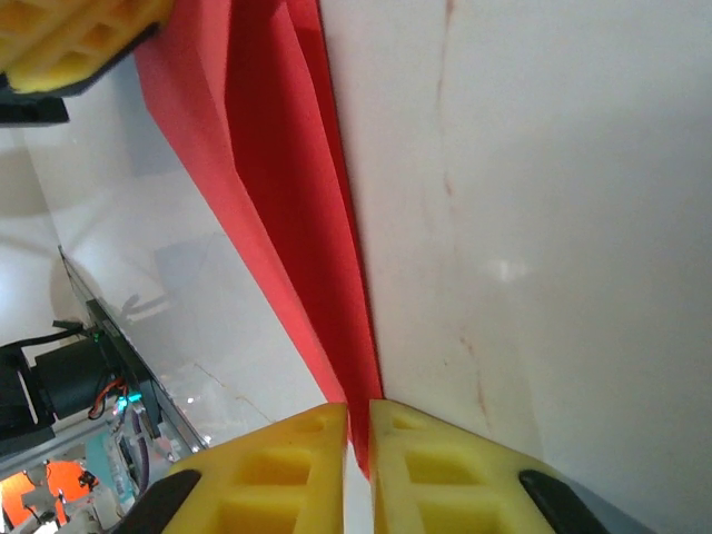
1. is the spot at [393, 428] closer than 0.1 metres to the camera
yep
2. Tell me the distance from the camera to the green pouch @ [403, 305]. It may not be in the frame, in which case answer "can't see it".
can't see it
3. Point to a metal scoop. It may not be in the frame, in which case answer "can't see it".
can't see it
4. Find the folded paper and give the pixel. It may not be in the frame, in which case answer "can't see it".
[288, 221]
